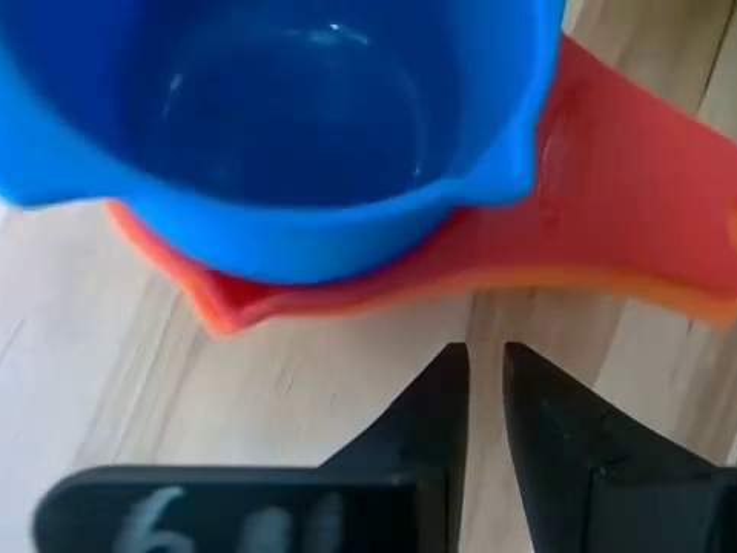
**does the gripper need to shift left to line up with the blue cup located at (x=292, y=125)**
yes

